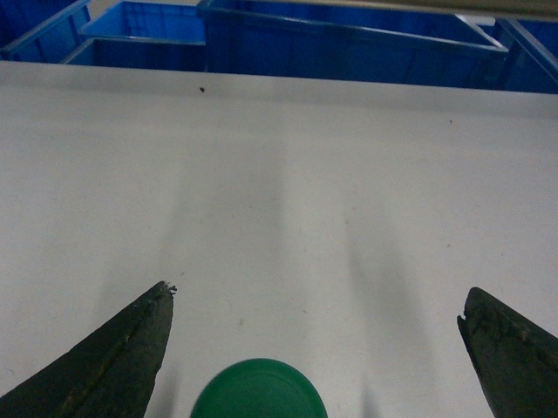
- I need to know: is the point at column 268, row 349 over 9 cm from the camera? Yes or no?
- yes
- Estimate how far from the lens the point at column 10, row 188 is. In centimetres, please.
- roughly 22.5 cm
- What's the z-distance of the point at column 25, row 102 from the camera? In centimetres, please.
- roughly 27.6 cm
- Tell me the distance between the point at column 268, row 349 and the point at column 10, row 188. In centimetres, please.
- roughly 19.6 cm
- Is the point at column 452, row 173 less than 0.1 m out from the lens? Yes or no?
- no
